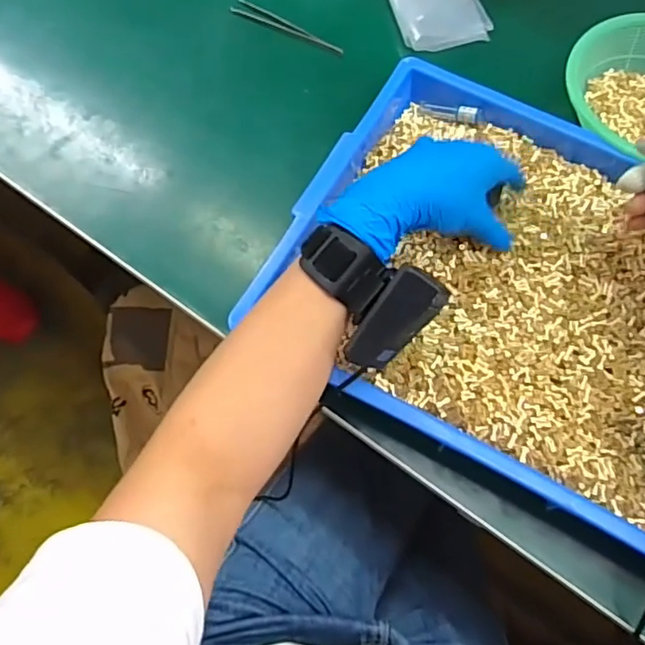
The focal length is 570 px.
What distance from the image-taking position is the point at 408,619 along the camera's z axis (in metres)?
0.55

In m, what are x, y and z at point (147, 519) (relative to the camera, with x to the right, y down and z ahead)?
(-0.091, 0.101, 0.318)

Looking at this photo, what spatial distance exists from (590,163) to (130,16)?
48.1 centimetres

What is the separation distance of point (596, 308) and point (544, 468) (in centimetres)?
12.5

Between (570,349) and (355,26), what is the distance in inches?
15.57

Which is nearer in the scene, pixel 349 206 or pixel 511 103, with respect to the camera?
pixel 349 206

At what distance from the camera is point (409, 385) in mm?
398

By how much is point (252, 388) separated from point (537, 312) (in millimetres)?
211

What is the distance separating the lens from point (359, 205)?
33.9 centimetres

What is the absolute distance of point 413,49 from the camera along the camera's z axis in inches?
20.66

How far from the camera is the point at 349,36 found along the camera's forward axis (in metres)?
0.56

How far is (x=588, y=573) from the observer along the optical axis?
0.39m

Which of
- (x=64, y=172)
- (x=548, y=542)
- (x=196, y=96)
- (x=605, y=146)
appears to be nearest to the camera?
(x=548, y=542)

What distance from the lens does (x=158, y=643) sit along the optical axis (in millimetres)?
244

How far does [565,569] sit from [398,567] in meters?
0.22

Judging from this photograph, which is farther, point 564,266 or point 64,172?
point 64,172

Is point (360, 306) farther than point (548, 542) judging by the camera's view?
No

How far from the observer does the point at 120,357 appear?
112.2 cm

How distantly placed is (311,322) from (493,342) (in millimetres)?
134

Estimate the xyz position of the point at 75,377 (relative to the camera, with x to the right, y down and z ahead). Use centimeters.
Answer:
(-53.2, 10.9, 128.5)

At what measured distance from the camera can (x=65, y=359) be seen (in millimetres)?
1292

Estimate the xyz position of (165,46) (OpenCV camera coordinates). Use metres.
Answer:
(-0.160, -0.286, 0.566)

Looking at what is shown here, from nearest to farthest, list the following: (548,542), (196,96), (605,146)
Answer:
1. (548,542)
2. (605,146)
3. (196,96)
